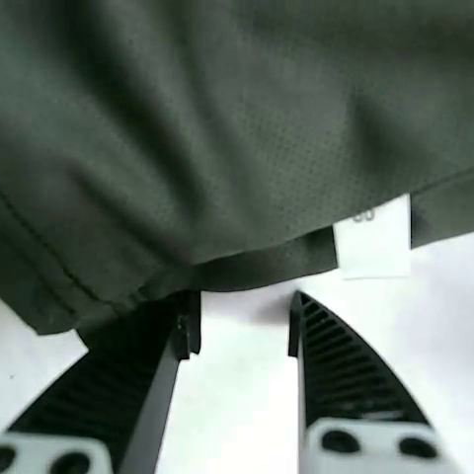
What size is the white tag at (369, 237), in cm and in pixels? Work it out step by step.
Physical size: about 1.8 cm
Edges: (335, 238), (410, 236)
Size in the image = sqrt((410 - 335)^2 + (238 - 236)^2) = 75 px
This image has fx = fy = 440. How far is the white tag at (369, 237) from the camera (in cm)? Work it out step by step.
Depth = focal length * physical size / size in the image = 440 * 1.8 / 75 = 10.6 cm
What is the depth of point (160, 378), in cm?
9.9
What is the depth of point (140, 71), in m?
0.092
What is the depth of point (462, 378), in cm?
13.4
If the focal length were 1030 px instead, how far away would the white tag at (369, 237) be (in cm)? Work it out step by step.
Depth = focal length * physical size / size in the image = 1030 * 1.8 / 75 = 24.7 cm
